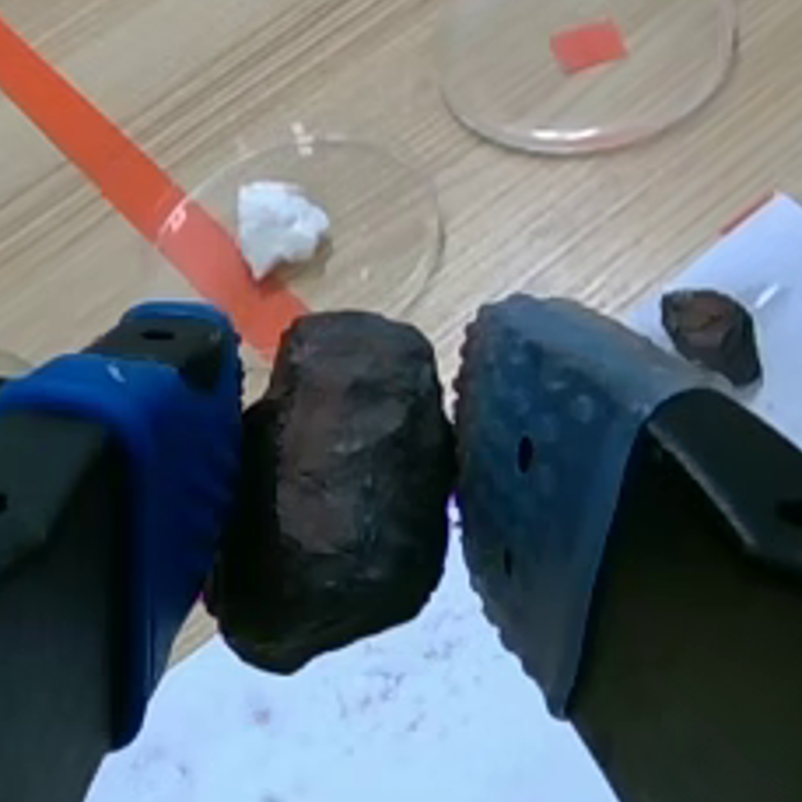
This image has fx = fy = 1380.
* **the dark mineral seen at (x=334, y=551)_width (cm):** 2.1
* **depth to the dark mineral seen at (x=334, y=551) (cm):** 13.5
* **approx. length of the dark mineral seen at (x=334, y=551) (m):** 0.036
